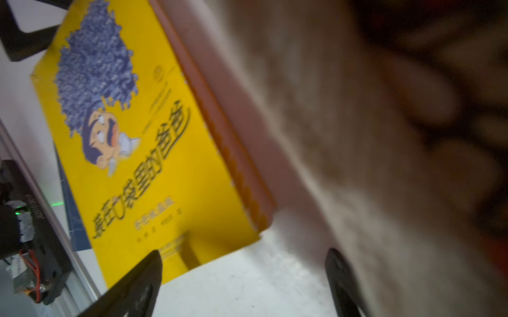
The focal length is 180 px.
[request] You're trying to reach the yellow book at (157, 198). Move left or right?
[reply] left
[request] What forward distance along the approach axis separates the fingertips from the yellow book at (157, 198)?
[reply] 1.4 inches
